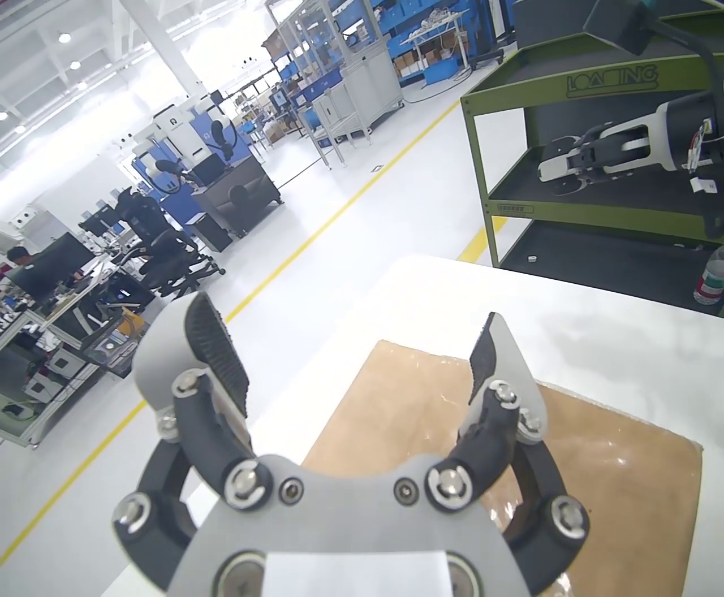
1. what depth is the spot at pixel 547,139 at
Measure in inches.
36.6 inches
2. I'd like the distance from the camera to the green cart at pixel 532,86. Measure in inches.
22.2 inches
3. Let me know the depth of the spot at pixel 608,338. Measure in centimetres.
33.1 centimetres
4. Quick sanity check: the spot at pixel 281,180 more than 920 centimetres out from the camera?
no
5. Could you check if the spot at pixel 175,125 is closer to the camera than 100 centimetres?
no
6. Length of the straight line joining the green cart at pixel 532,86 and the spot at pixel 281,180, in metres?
4.434 metres
